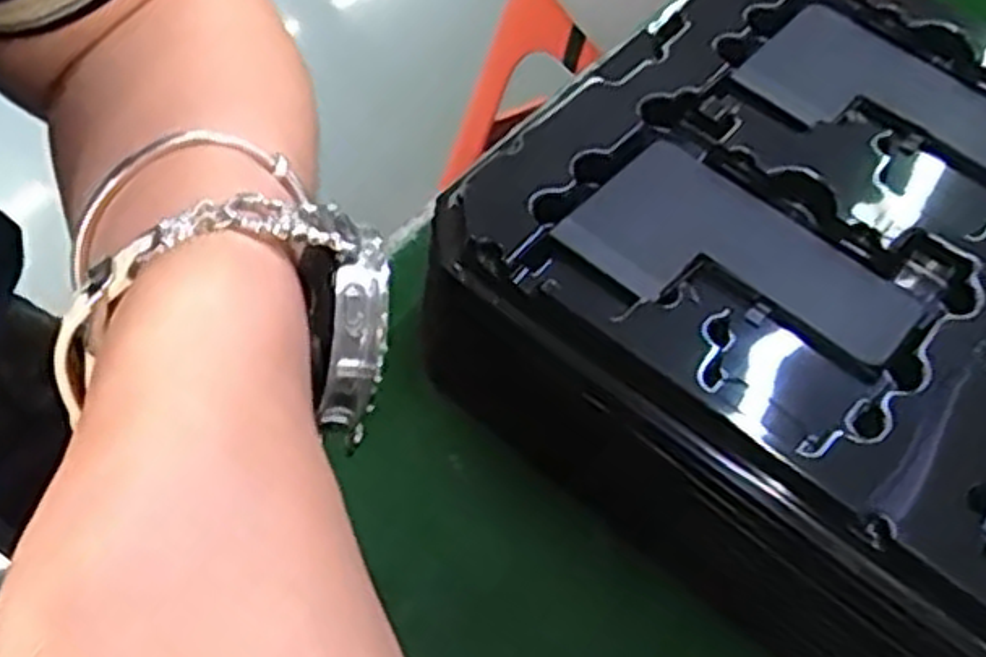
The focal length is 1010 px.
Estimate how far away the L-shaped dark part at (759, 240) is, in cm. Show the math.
Edge pixels: (600, 186), (884, 365)
Real size ≈ 9.8 cm
Apparent size = √((884 − 600)² + (365 − 186)²) = 336 px
Depth = focal length × real size / apparent size = 1010 × 9.8 / 336 = 29.5 cm
